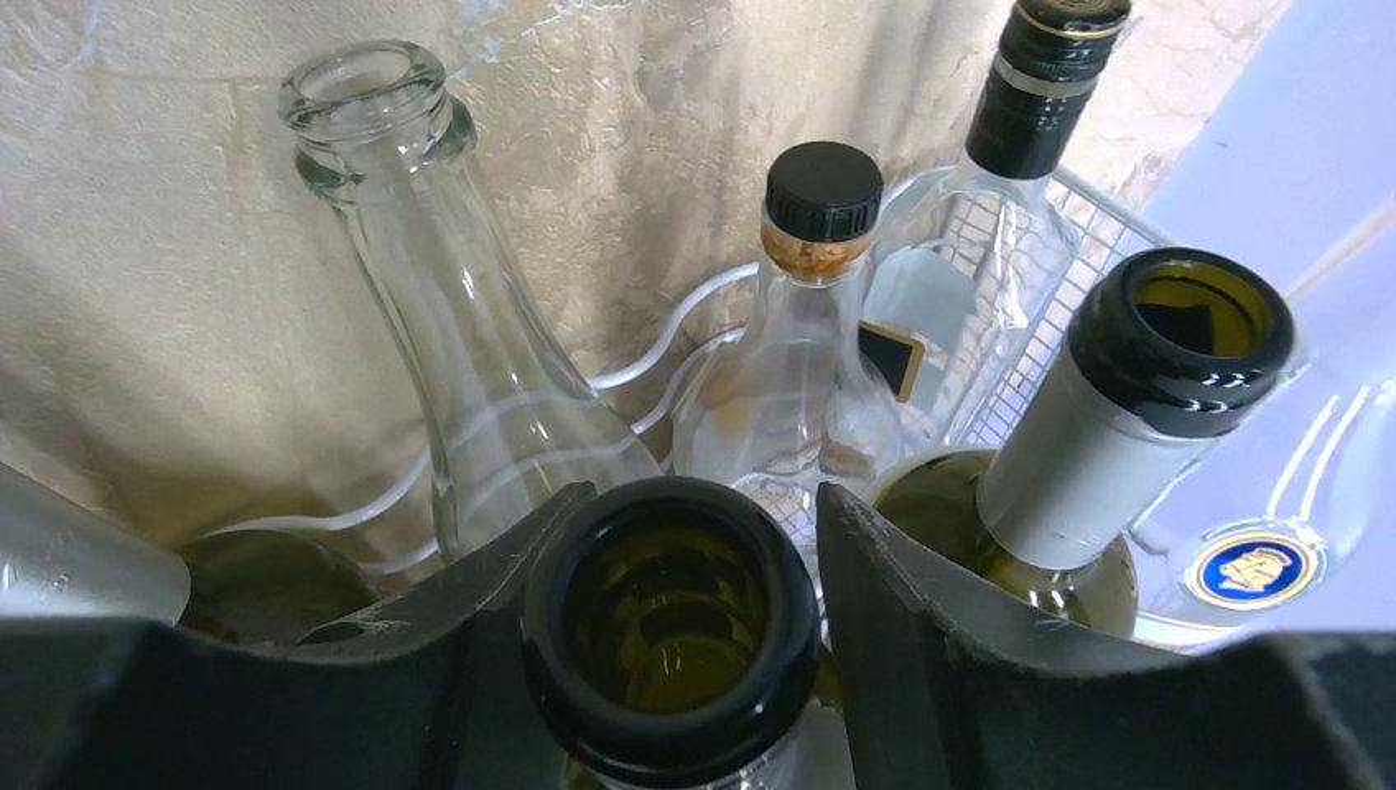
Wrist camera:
Query: Is the black cap at (x=822, y=176) narrow enough to fit between the fingers when they open to 1 cm? Format: JSON
Result: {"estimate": false}
Query: In terms of the image's left and right, which way does the black cap at (x=822, y=176) go to reach the wine bottle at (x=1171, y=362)? Format: JSON
Result: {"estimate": "right"}
Query: Destination is the black cap at (x=822, y=176). Moving the wine bottle there: closer to the camera or farther from the camera? Format: JSON
Result: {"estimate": "farther"}
Query: When the black cap at (x=822, y=176) is moved to the wine bottle, is the motion up or down in the image? Format: JSON
Result: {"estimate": "down"}
